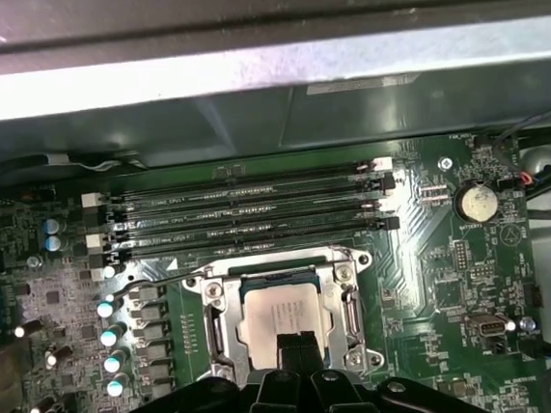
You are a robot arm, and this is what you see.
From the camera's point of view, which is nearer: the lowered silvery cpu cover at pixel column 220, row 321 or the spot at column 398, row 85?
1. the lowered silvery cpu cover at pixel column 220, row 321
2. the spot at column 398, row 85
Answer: 2
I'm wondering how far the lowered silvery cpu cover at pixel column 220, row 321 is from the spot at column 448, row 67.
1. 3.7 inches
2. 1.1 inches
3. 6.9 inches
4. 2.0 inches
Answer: 3
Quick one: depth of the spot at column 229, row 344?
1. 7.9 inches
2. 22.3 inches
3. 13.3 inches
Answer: 1
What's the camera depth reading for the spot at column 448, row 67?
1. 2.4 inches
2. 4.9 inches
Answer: 1
